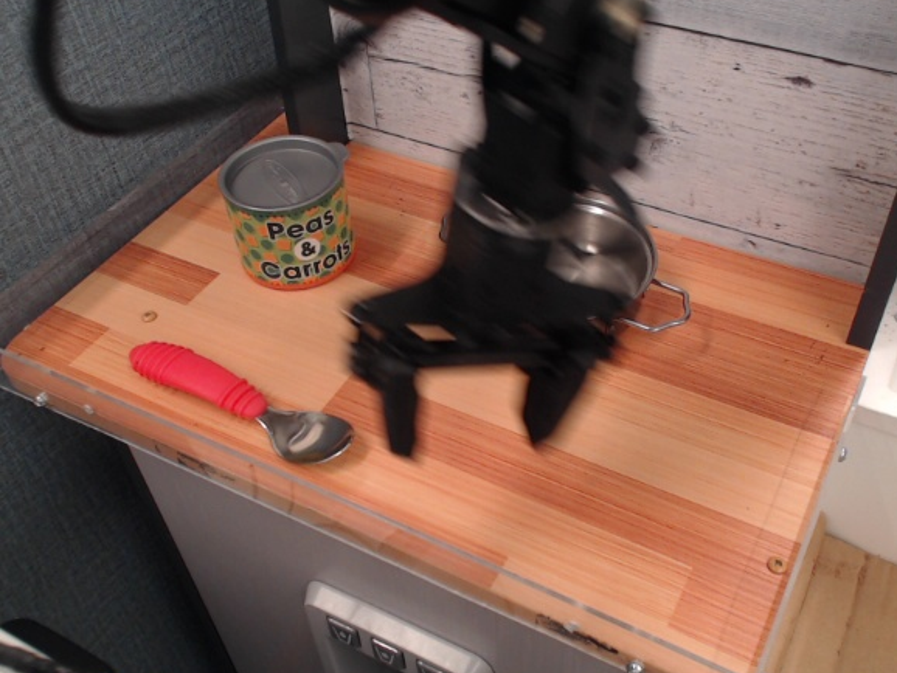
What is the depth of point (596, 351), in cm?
34.7
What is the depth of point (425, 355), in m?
0.338
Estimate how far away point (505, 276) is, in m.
0.314
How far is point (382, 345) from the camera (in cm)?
33.3
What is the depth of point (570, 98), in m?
0.288
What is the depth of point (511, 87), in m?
0.287
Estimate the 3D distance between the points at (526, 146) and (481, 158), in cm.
2.0
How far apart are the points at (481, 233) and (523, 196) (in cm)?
2.0
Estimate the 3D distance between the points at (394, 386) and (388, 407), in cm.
1.1
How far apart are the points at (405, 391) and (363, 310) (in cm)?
3.4
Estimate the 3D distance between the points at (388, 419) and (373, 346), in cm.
2.9
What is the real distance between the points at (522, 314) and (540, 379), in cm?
5.1
